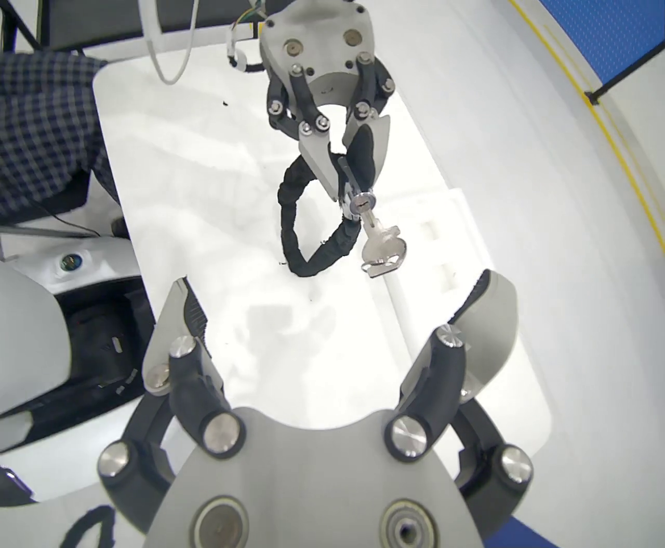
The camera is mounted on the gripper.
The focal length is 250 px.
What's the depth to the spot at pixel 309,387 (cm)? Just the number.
38.9
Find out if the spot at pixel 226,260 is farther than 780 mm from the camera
nope
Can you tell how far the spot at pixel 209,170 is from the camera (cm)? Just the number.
42.9
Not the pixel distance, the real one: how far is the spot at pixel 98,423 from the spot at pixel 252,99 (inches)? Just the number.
30.2
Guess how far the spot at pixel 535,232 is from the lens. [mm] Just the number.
1381
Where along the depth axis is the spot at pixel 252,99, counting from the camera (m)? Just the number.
0.478
